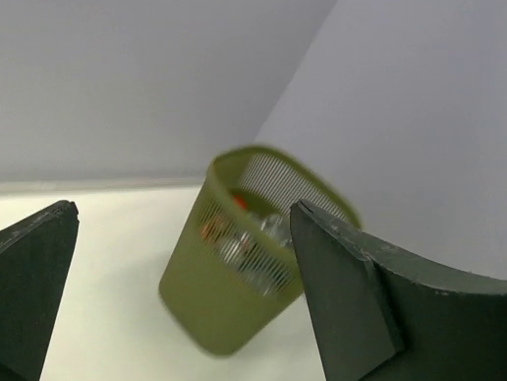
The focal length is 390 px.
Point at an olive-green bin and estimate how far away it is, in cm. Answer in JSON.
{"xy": [221, 311], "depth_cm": 61.0}
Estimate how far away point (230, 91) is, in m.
0.94
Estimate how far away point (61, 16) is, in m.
0.63
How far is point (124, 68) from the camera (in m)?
0.76
